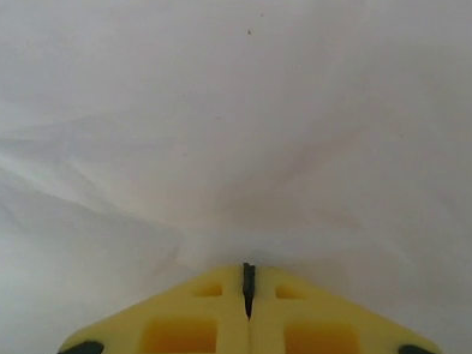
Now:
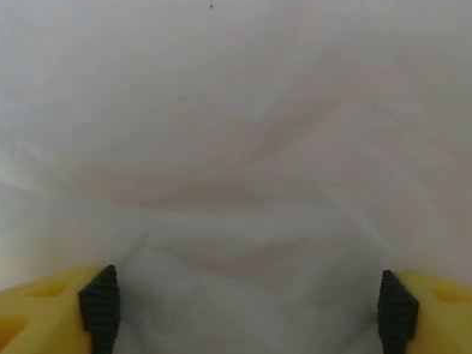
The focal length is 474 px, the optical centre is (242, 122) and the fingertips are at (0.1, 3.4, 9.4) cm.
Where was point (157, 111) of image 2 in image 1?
[194, 129]
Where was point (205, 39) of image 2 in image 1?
[243, 62]
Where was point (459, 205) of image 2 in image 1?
out of view
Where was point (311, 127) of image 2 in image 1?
[341, 149]
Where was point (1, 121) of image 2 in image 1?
[46, 133]
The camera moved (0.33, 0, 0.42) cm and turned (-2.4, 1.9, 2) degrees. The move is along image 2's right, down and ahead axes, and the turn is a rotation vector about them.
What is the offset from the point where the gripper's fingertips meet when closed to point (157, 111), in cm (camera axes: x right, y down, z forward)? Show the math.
In image 1: (194, 129)
Lens distortion: small
Corrected for the turn = (194, 129) rotated by (2.4, -1.9, -2) degrees = (178, 111)
Parallax in x = 178 - 157 = 21 px
Pixels from centre = 178 - 242 = -64 px
Depth = (focal length * move right - pixels from centre * move ahead) / parallax = (474 * 0.33 - (-64) * 0.42) / 21 = (156.42 - (-26.88)) / 21 = 183.3 / 21 = 8.7 cm
Right of the camera = (x - centre x) * depth / focal length = (157 - 242) * 8.7 / 474 = -1.6 cm
Down from the camera = (y - centre y) * depth / focal length = (111 - 122) * 8.7 / 474 = -0.2 cm
Offset = (right, down, depth) - fingertips = (-1.6, -0.2, 8.7) - (0.1, 3.4, 9.4) = (-1.7, -3.6, -0.7) cm
Is that point where the fingertips would close? no
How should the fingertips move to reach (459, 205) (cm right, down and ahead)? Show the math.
In image 1: out of view, so can't triangulate
Depth: about 9.2 cm
Right of the camera = (x - centre x) * depth / focal length = (459 - 242) * 9.2 / 474 = 4.2 cm
Down from the camera = (y - centre y) * depth / focal length = (205 - 122) * 9.2 / 474 = 1.6 cm
Offset = (right, down, depth) - fingertips = (4.2, 1.6, 9.2) - (0.1, 3.4, 9.4) = (4.1, -1.8, -0.2) cm
Is that point where the fingertips would close? maybe
